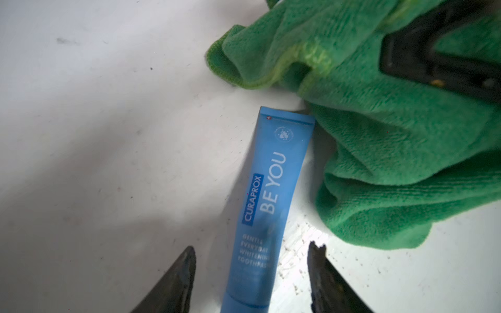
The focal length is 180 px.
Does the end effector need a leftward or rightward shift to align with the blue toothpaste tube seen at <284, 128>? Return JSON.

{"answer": "right"}

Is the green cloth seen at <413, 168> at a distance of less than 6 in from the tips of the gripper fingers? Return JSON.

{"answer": true}

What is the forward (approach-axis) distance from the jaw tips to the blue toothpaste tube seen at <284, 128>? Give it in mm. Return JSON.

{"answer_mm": 66}

